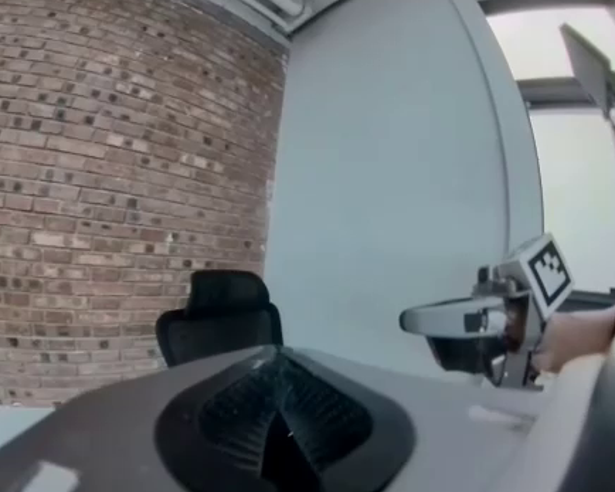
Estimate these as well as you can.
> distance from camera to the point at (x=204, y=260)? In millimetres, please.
876 mm.
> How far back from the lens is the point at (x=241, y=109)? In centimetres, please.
95.0 cm.
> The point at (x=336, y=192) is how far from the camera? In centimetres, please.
93.0 cm.
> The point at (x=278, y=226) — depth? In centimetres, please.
110.7 cm.
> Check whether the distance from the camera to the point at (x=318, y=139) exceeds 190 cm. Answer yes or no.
No.
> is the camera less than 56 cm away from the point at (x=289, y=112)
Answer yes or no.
No.
